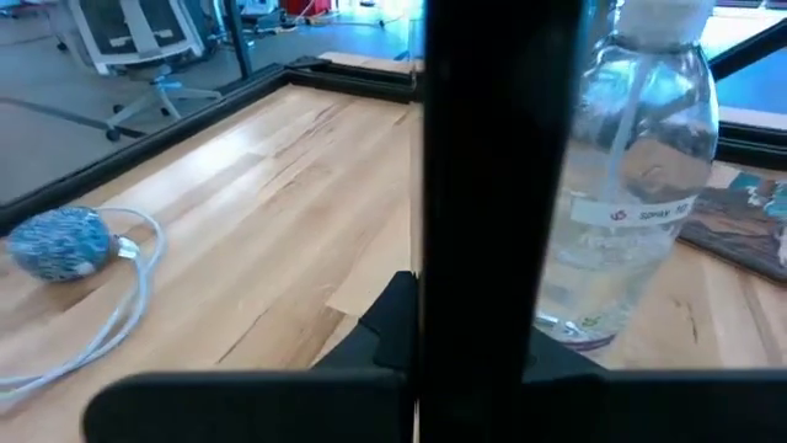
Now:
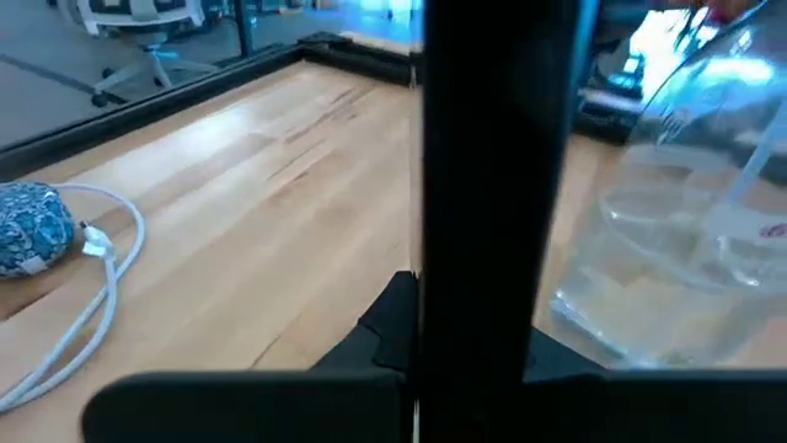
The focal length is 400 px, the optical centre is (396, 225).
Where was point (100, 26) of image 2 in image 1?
[109, 66]
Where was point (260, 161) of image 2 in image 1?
[254, 176]
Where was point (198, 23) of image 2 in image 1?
[198, 54]
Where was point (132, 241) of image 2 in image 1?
[154, 247]
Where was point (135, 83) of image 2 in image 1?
[145, 115]
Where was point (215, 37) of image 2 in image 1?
[216, 62]
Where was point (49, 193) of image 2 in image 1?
[90, 214]
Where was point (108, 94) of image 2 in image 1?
[121, 128]
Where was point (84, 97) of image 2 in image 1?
[99, 134]
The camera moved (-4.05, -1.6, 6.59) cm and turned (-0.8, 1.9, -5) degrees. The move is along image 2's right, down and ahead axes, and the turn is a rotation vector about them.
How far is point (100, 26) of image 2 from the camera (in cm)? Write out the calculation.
Match in image 1: (109, 66)
Lens distortion: small
Without the rotation = (109, 66) rotated by (0.8, -1.9, 5) degrees = (102, 30)
Disparity in y = 30 - 26 = 4 px, too small to triangulate
Depth by eye: about 200.1 cm
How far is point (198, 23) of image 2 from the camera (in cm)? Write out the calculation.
Match in image 1: (198, 54)
Lens distortion: small
Without the rotation = (198, 54) rotated by (0.8, -1.9, 5) degrees = (196, 27)
Disparity in y = 27 - 23 = 4 px, too small to triangulate
Depth by eye: about 227.8 cm
